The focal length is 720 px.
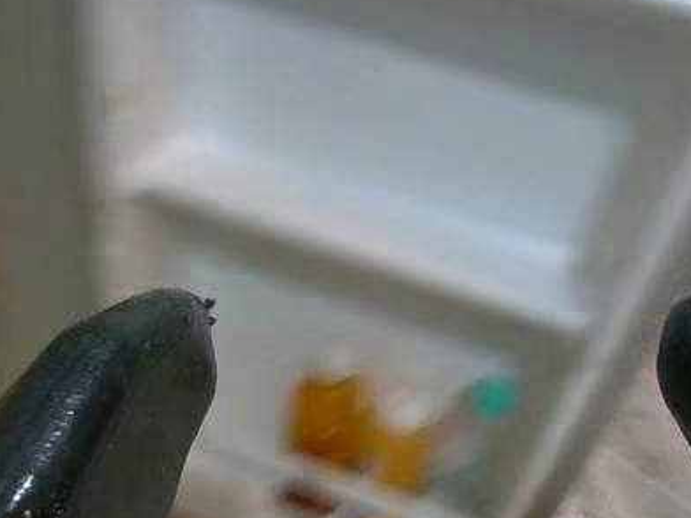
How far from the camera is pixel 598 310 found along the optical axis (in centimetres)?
48.0

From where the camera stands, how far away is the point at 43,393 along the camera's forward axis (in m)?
0.07

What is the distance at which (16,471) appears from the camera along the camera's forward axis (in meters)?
0.06

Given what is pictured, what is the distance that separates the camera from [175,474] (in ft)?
0.30

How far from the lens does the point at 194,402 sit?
0.10m

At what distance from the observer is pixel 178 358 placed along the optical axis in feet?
0.29

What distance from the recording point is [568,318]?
0.49 m
